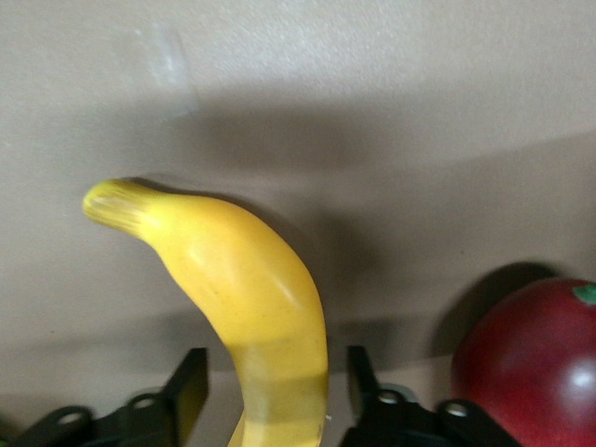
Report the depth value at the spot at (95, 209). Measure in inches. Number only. 4.9
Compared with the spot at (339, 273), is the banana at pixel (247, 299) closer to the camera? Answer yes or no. Yes
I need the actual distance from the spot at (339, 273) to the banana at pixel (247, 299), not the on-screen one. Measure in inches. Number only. 1.8
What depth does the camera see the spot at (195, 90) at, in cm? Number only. 12.3
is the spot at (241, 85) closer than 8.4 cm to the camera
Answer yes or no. No
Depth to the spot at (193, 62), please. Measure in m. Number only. 0.119
